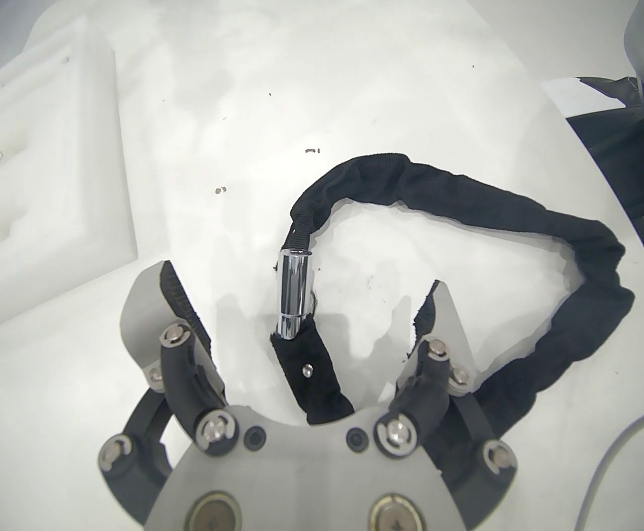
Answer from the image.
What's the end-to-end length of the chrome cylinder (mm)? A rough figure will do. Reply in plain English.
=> Looks like 48mm.
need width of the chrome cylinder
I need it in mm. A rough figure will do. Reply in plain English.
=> I'd estimate 20mm.
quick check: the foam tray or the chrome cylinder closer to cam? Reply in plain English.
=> That's the chrome cylinder.
